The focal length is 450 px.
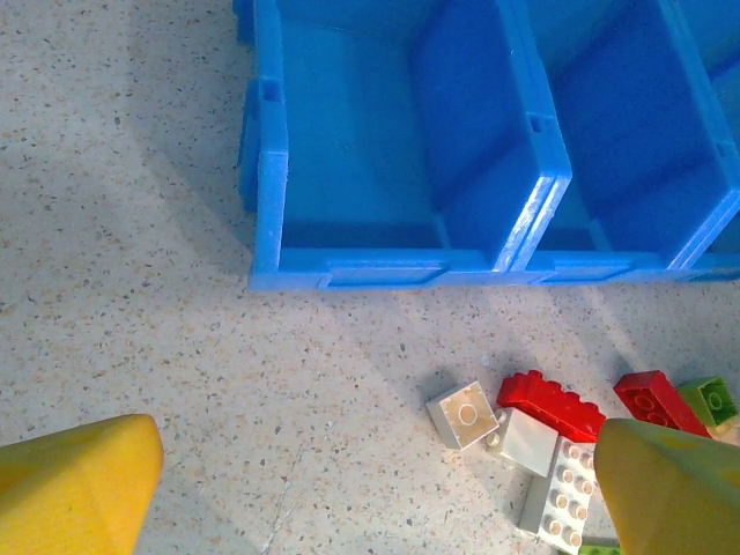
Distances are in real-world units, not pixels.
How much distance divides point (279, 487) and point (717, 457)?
22.7cm

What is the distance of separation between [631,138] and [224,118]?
0.309 metres

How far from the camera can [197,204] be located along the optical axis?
284mm

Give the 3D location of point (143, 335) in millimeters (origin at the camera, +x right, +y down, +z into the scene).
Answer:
(-127, 33, 251)

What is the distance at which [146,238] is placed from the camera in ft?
0.876

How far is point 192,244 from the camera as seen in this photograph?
27.5 cm

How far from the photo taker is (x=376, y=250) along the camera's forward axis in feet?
0.842

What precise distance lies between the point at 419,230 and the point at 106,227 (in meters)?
0.201

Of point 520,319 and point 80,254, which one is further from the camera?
point 520,319

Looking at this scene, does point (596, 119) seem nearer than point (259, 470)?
No

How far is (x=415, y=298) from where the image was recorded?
0.315 m

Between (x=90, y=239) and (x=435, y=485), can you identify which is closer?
(x=90, y=239)

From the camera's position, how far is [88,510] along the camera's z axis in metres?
0.072

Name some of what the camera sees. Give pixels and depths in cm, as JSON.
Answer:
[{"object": "red brick", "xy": [549, 405], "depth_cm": 29.1}]

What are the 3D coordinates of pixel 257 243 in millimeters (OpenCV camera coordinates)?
(-54, -16, 215)

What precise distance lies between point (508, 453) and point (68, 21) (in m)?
0.400

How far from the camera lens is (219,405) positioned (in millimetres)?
253

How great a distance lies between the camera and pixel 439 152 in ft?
1.082
